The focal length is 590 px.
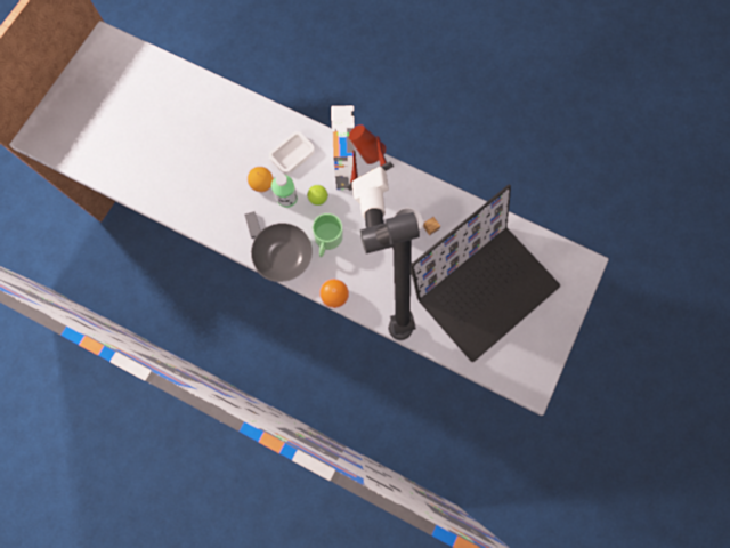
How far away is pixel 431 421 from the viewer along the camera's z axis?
2263mm

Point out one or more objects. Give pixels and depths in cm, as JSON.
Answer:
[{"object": "mug", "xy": [327, 232], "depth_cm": 173.6}, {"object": "bowl", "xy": [281, 251], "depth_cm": 172.0}, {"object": "bottle", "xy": [284, 191], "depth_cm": 165.9}, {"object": "cup", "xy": [365, 144], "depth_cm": 138.9}]

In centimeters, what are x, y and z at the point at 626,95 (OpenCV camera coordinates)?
(117.2, -79.9, 262.8)

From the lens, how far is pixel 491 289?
1.69 metres

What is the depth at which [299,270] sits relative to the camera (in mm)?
1690

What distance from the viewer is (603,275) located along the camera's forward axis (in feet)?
7.93

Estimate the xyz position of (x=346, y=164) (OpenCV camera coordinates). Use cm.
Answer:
(-5.1, -29.8, 160.7)

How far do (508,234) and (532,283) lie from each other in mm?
160

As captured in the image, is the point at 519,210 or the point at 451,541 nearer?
the point at 451,541

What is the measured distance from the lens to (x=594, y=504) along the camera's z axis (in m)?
2.19

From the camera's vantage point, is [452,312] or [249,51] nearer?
[452,312]

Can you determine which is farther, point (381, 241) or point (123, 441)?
point (123, 441)

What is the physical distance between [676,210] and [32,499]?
9.198 feet

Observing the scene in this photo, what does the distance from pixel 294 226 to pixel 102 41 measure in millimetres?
914

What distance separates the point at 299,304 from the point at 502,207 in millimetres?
1045

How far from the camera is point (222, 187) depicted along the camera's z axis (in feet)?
5.82

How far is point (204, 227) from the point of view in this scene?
174.1 centimetres

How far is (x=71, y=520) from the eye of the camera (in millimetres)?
2163
